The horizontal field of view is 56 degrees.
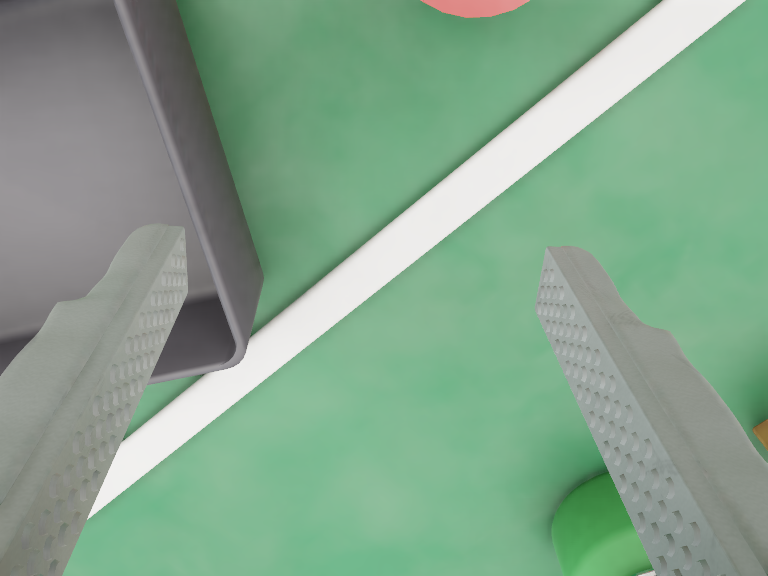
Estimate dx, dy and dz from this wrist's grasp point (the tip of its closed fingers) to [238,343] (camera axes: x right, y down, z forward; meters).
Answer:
(-0.037, 0.020, 0.039)

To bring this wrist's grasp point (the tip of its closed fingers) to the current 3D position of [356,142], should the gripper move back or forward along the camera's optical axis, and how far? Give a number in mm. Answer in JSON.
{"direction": "forward", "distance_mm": 65}

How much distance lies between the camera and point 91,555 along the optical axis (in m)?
0.309

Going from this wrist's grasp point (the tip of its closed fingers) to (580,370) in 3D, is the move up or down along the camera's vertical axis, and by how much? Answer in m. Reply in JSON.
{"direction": "down", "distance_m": 0.020}

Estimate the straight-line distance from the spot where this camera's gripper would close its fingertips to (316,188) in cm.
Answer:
7.9

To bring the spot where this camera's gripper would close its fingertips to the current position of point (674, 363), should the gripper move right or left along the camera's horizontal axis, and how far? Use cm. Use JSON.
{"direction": "right", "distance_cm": 5.3}

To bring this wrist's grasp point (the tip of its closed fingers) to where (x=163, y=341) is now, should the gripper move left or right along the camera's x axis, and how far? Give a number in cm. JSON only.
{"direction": "left", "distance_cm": 4.0}

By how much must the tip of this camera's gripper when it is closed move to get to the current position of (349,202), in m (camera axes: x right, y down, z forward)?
(-0.007, -0.024, 0.074)

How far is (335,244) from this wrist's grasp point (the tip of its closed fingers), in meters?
0.083

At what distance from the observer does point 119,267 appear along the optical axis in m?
0.141

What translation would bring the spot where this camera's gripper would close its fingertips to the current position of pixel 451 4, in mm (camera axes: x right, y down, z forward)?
(19, -57, -9)

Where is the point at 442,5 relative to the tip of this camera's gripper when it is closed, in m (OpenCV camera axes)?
(0.017, -0.057, -0.009)

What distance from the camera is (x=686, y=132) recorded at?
0.236 metres

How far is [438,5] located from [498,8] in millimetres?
13

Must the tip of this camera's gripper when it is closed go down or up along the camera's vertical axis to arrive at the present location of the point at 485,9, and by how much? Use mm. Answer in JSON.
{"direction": "up", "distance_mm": 57}

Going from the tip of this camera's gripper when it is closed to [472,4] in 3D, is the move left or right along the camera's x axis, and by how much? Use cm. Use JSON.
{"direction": "right", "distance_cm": 2.3}

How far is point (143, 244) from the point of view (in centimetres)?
14.9

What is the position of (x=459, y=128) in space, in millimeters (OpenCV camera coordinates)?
(24, -51, 233)
